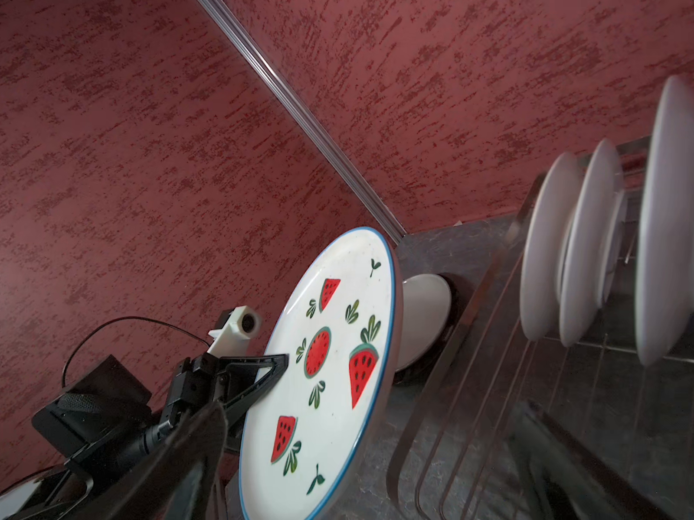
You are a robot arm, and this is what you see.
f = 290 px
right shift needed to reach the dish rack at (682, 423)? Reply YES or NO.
YES
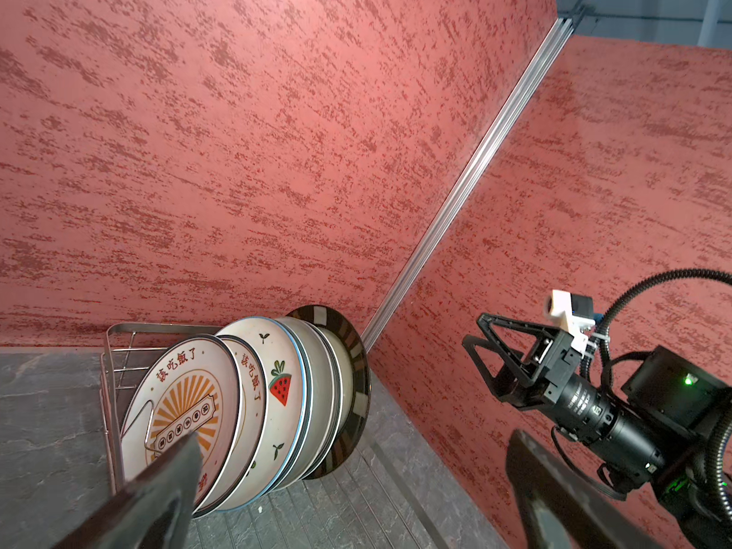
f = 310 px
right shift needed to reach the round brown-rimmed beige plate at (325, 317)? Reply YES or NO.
NO
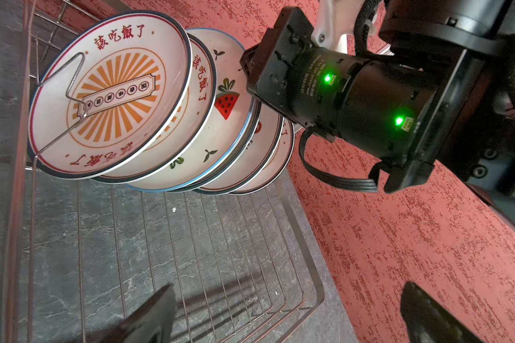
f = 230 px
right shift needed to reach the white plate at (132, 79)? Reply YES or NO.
NO
